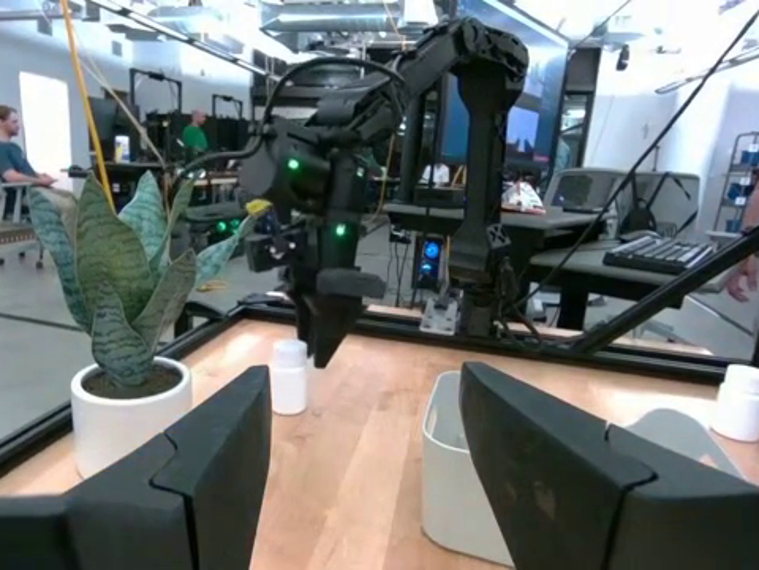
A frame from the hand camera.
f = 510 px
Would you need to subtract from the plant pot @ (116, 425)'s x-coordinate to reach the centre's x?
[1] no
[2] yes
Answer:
1
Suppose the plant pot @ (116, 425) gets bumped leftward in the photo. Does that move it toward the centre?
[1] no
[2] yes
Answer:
1
